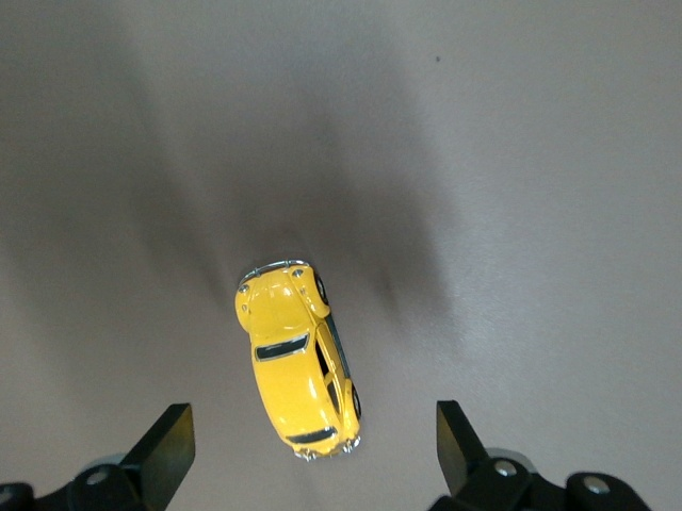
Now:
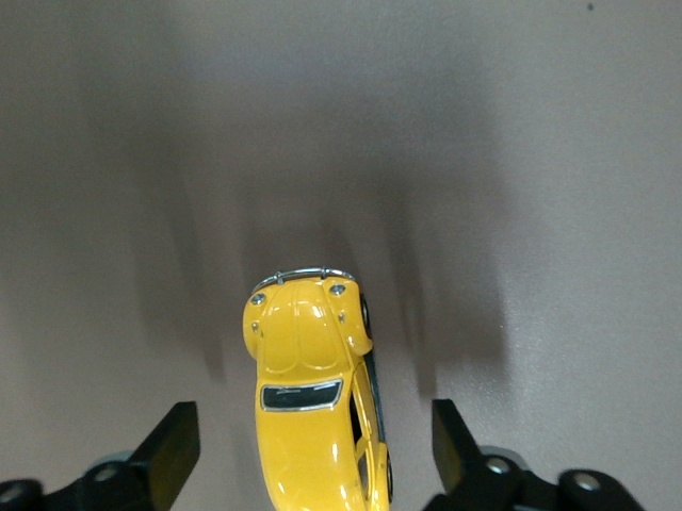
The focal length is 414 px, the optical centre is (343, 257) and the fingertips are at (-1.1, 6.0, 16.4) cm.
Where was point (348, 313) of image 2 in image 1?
[307, 288]
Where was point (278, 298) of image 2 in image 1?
[257, 286]
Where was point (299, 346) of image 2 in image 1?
[277, 316]
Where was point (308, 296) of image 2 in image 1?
[278, 281]
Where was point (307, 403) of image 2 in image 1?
[286, 351]
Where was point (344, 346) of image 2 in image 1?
[307, 311]
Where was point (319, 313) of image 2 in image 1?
[287, 292]
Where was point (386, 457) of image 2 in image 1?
[351, 387]
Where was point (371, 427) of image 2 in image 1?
[335, 365]
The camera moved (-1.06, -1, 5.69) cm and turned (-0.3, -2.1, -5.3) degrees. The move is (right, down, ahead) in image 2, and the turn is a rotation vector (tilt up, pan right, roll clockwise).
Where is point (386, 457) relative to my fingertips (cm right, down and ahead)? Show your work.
In image 1: (351, 387)
Lens distortion: small
With the camera's turn undone = (351, 387) rotated by (0.3, 2.1, 5.3) degrees = (354, 386)
Parallax in y = 386 - 457 = -71 px
Pixels from centre = 386 - 257 = 129 px
Depth = (focal length * move down - pixels from centre * move ahead) / parallax = (414 * (-1) - 129 * 5.69) / (-71) = (-414 - 734.01) / (-71) = -1148.01 / (-71) = 16.2 cm
Right of the camera = (x - centre x) * depth / focal length = (386 - 343) * 16.2 / 414 = 1.7 cm
Down from the camera = (y - centre y) * depth / focal length = (457 - 257) * 16.2 / 414 = 7.8 cm
Offset = (right, down, depth) - fingertips = (1.7, 7.8, 16.2) - (-1.1, 6.0, 16.4) = (2.8, 1.8, -0.2) cm
If I closed now, would that point be between the fingertips? no
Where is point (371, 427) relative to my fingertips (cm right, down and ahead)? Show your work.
In image 1: (335, 365)
Lens distortion: small
With the camera's turn undone = (335, 365) rotated by (0.3, 2.1, 5.3) degrees = (340, 362)
Parallax in y = 362 - 427 = -65 px
Pixels from centre = 362 - 257 = 105 px
Depth = (focal length * move down - pixels from centre * move ahead) / parallax = (414 * (-1) - 105 * 5.69) / (-65) = (-414 - 597.45) / (-65) = -1011.45 / (-65) = 15.6 cm
Right of the camera = (x - centre x) * depth / focal length = (371 - 343) * 15.6 / 414 = 1.1 cm
Down from the camera = (y - centre y) * depth / focal length = (427 - 257) * 15.6 / 414 = 6.4 cm
Offset = (right, down, depth) - fingertips = (1.1, 6.4, 15.6) - (-1.1, 6.0, 16.4) = (2.2, 0.4, -0.8) cm
If I closed now, would that point be between the fingertips? maybe
